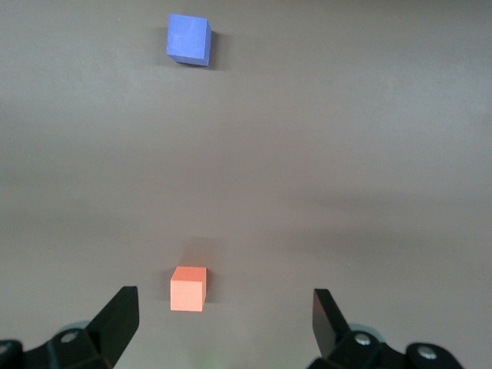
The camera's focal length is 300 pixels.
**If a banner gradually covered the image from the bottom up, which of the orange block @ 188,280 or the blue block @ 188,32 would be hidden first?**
the orange block

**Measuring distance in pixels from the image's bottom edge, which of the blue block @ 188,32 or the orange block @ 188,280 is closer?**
the orange block

